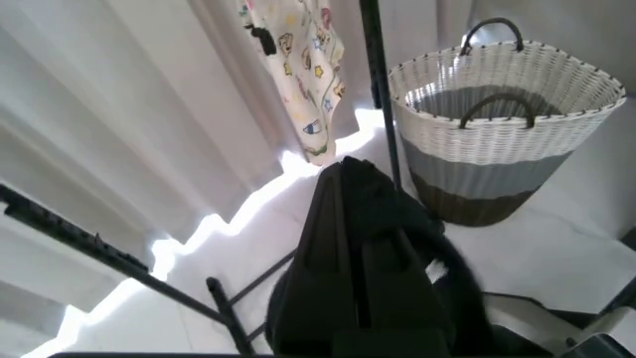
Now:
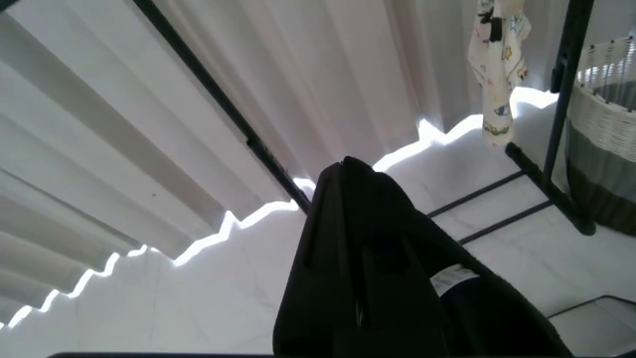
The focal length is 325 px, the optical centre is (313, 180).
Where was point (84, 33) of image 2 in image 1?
out of view
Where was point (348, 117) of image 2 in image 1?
[198, 160]
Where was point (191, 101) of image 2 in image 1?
out of view
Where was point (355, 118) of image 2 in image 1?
[206, 160]
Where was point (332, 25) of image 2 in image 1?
[149, 62]
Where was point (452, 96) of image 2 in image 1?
hidden
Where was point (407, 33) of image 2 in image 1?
[240, 66]
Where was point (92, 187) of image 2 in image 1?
out of view
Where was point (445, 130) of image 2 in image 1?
[306, 158]
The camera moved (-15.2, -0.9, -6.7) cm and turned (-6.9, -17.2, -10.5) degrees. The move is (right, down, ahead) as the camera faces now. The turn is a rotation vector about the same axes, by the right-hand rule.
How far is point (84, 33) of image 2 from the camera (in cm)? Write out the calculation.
Match in image 1: out of view, so can't triangulate
Estimated depth ≈ 80.2 cm
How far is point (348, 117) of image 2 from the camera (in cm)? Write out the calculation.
Match in image 1: (198, 160)
Lens distortion: small
With the camera's turn undone = (198, 160) rotated by (6.9, 17.2, 10.5) degrees = (307, 111)
Shift in x = 307 − 348 = -41 px
Pixels from centre = 307 − 313 = -6 px
Depth = (focal length × move right − pixels from centre × move ahead) / shift = (325 × (-15.2) − (-6) × (-6.7)) / (-41) = (-4940 − 40.2) / (-41) = -4980.2 / (-41) = 121.5 cm
